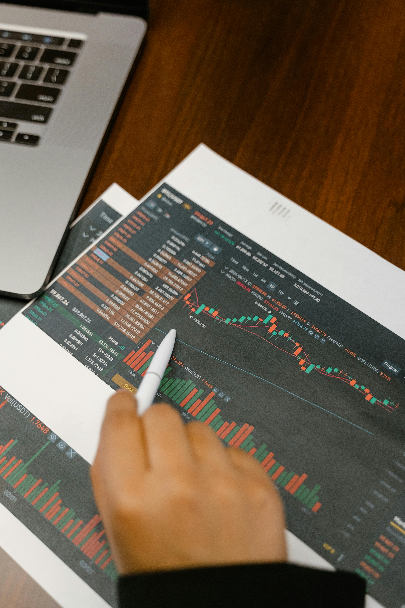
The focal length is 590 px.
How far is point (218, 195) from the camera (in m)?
0.405
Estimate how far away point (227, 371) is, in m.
0.349
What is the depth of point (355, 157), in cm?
42.0
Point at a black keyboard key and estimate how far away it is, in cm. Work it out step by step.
Pixel: (38, 93)
Endpoints: (17, 92), (58, 95)
Span in pixels = sqrt((58 - 17)**2 + (95 - 92)**2) = 41 px
Physical span ~ 2.9 cm
Depth = focal length * physical span / span in pixels = 590 * 2.9 / 41 = 41.7 cm
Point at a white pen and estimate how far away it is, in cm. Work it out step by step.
Pixel: (155, 373)
Endpoints: (138, 414), (173, 329)
Span in pixels = sqrt((173 - 138)**2 + (414 - 329)**2) = 92 px
Physical span ~ 5.2 cm
Depth = focal length * physical span / span in pixels = 590 * 5.2 / 92 = 33.3 cm
